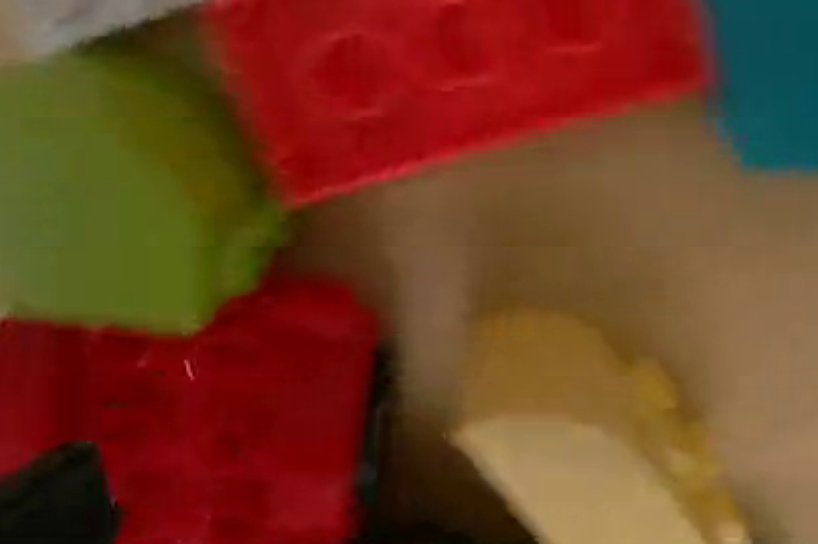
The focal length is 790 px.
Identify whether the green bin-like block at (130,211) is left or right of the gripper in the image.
left
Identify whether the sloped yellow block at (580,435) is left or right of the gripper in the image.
right
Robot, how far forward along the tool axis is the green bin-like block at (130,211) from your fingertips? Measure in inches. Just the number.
0.9
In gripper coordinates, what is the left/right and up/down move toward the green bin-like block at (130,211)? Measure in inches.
left: 1.9, up: 1.0
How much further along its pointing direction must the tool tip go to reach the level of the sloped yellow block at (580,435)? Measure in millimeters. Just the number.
16
